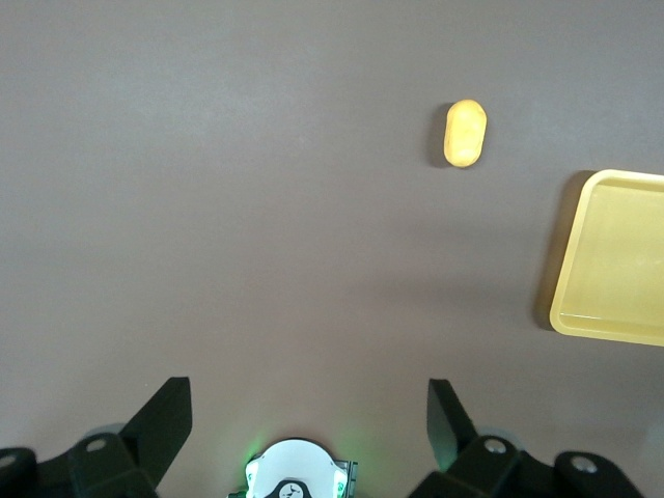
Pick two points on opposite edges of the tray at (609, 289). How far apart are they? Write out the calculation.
True size ≈ 25.9 cm
Opposite edges: (605, 338), (625, 171)
Apparent size = √((625 - 605)² + (338 - 171)²) = 168 px
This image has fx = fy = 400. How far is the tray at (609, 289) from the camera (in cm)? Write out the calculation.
Depth = focal length · true size / apparent size = 400 · 25.9 / 168 = 61.7 cm
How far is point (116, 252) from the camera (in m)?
0.657
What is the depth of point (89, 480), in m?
0.088
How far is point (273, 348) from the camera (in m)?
0.682
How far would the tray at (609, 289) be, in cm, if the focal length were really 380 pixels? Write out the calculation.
Depth = focal length · true size / apparent size = 380 · 25.9 / 168 = 58.6 cm
